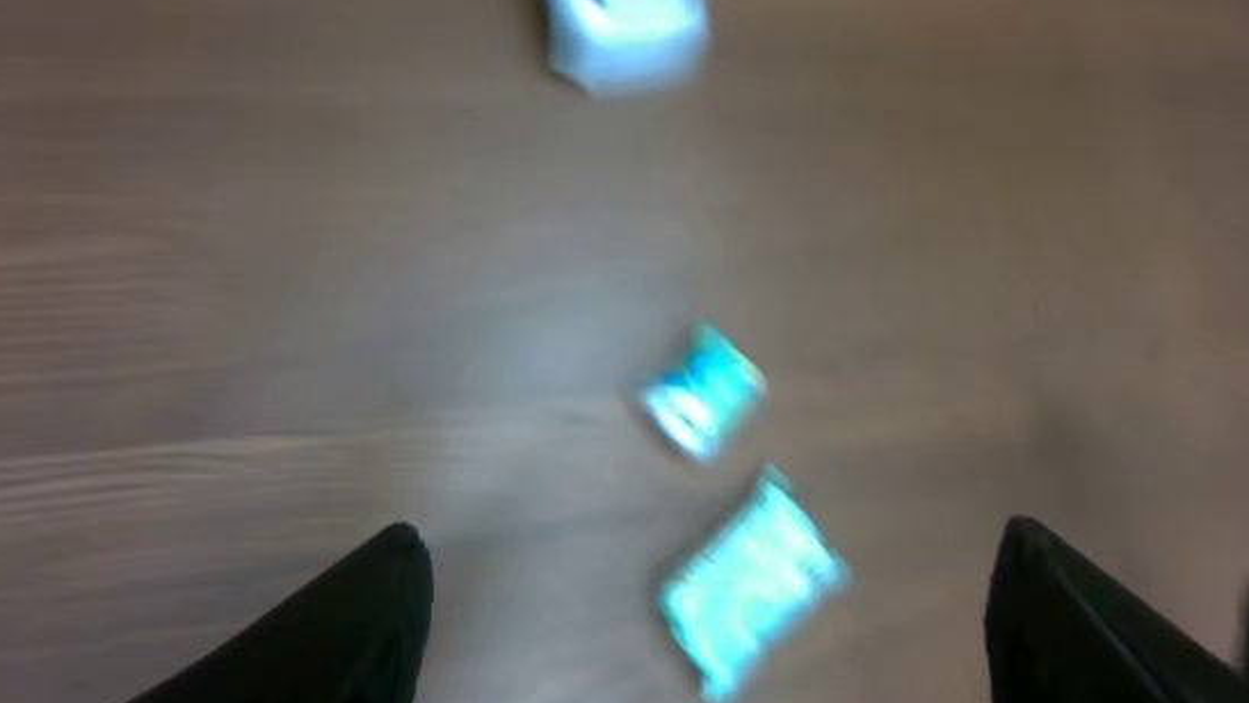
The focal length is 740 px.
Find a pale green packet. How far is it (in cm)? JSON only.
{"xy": [752, 585], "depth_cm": 46.4}
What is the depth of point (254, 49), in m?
0.47
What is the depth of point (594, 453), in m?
0.47
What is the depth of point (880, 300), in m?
0.57
